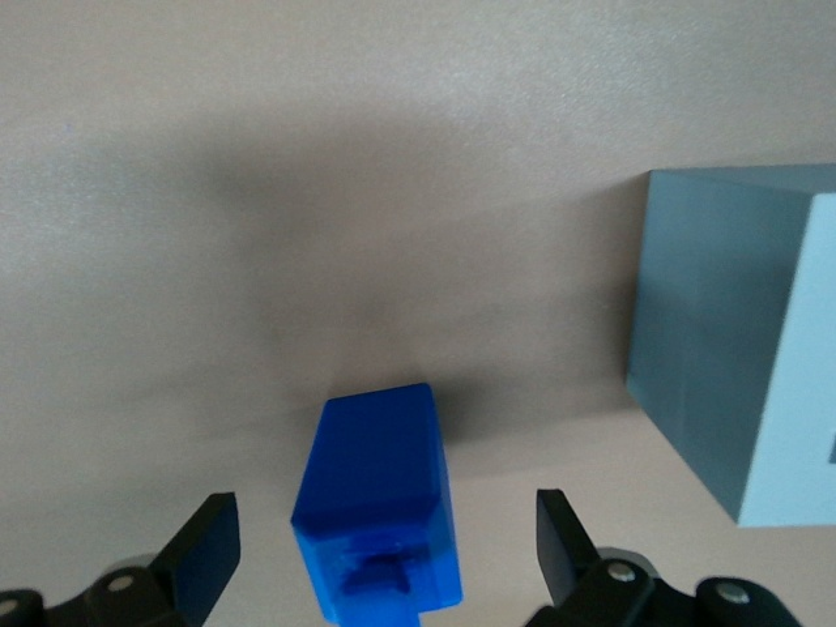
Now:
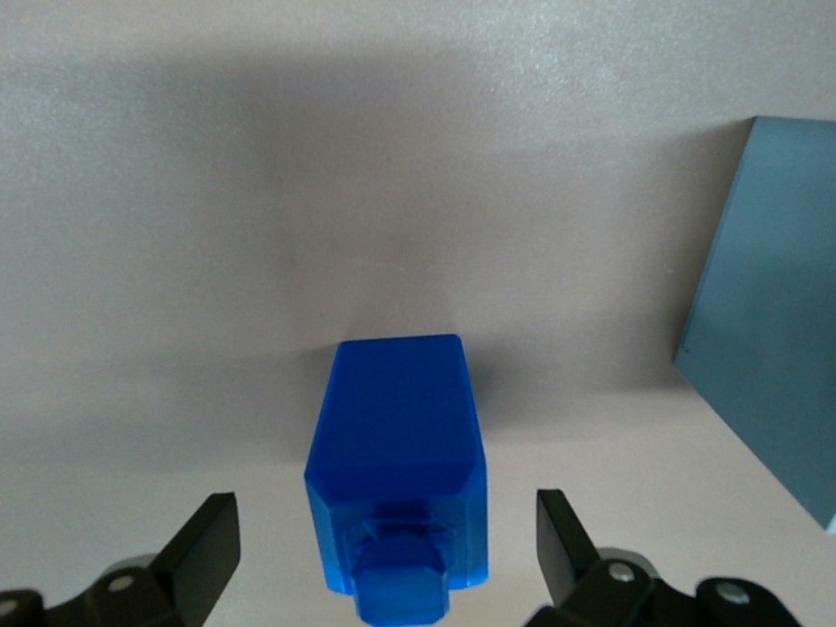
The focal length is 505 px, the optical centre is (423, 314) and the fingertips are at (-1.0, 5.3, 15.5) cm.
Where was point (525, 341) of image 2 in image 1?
[488, 381]
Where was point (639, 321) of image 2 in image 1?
[587, 353]
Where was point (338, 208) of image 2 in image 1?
[309, 287]
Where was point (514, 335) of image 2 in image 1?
[477, 375]
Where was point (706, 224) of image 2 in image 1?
[628, 264]
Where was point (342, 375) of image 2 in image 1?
[325, 430]
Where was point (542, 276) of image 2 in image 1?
[493, 324]
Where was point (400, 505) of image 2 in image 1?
[374, 539]
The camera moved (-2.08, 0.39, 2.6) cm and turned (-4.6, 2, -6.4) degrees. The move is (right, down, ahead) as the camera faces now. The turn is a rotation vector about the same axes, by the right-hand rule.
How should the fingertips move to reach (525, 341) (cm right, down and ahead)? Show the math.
Same point in image 1: (488, 381)
Lens distortion: small
Without the rotation = (488, 381) rotated by (4.6, -2, 6.4) degrees = (464, 346)
Disparity in x = 464 - 525 = -61 px
Pixels from centre = 464 - 423 = 41 px
Depth = (focal length * move right - pixels from centre * move ahead) / disparity = (505 * (-2.08) - 41 * 2.6) / (-61) = (-1050.4 - 106.6) / (-61) = -1157 / (-61) = 19.0 cm
Right of the camera = (x - centre x) * depth / focal length = (525 - 423) * 19.0 / 505 = 3.8 cm
Down from the camera = (y - centre y) * depth / focal length = (341 - 314) * 19.0 / 505 = 1.0 cm
Offset = (right, down, depth) - fingertips = (3.8, 1.0, 19.0) - (-1.0, 5.3, 15.5) = (4.8, -4.3, 3.5) cm
Between the fingers? no
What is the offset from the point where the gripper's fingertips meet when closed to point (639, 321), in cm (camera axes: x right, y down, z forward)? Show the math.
Same point in image 1: (587, 353)
Lens distortion: small
Without the rotation = (587, 353) rotated by (4.6, -2, 6.4) degrees = (564, 329)
Disparity in x = 564 - 639 = -75 px
Pixels from centre = 564 - 423 = 141 px
Depth = (focal length * move right - pixels from centre * move ahead) / disparity = (505 * (-2.08) - 141 * 2.6) / (-75) = (-1050.4 - 366.6) / (-75) = -1417 / (-75) = 18.9 cm
Right of the camera = (x - centre x) * depth / focal length = (639 - 423) * 18.9 / 505 = 8.1 cm
Down from the camera = (y - centre y) * depth / focal length = (321 - 314) * 18.9 / 505 = 0.3 cm
Offset = (right, down, depth) - fingertips = (8.1, 0.3, 18.9) - (-1.0, 5.3, 15.5) = (9.1, -5.0, 3.4) cm
Between the fingers? no
